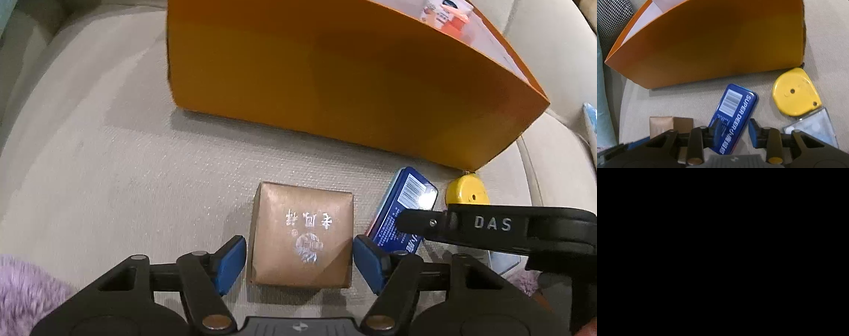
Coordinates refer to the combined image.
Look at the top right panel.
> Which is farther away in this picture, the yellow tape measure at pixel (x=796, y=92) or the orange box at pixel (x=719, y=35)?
yellow tape measure
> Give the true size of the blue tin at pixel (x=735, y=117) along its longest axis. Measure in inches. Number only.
3.5
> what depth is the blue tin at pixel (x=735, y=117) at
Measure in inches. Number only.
6.5
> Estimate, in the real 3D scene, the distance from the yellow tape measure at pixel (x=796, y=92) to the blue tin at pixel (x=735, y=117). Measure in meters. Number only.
0.077
